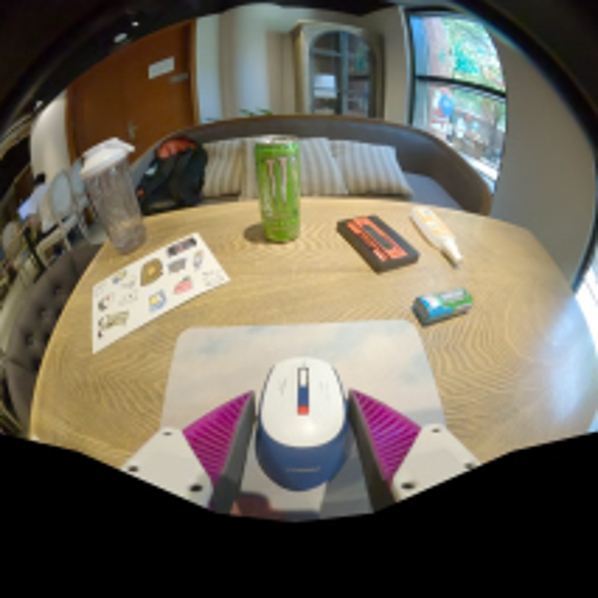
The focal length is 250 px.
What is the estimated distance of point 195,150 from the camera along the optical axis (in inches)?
42.65

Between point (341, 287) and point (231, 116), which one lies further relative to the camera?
point (231, 116)

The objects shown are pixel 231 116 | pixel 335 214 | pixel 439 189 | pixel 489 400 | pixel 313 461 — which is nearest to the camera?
pixel 313 461

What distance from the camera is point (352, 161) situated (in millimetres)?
1020

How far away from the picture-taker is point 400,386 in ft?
0.68

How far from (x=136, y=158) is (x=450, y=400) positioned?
342.4 centimetres

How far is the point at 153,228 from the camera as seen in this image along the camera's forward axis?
42.0cm

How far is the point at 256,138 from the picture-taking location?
3.533ft

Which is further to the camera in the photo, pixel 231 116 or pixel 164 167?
pixel 231 116

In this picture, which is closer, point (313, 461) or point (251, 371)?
point (313, 461)

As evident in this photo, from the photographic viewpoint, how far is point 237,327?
257 millimetres

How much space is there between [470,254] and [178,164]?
129.7 centimetres

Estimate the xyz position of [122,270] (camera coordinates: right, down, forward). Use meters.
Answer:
(-0.299, -0.048, 0.334)

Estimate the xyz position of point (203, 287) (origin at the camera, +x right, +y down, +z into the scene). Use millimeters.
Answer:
(-122, -15, 299)

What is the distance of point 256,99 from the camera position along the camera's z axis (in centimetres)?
192.6

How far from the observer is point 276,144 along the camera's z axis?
10.06 inches

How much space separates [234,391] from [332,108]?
261.5cm

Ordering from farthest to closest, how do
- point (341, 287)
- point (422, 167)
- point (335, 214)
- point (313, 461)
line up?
1. point (422, 167)
2. point (335, 214)
3. point (341, 287)
4. point (313, 461)

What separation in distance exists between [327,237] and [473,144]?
1716 mm

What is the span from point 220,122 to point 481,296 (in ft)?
4.97

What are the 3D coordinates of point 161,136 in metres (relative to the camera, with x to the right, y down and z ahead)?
(-1.608, -1.922, 2.042)

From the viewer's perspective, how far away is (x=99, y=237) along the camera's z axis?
6.690 ft

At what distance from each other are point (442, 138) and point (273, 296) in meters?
1.48
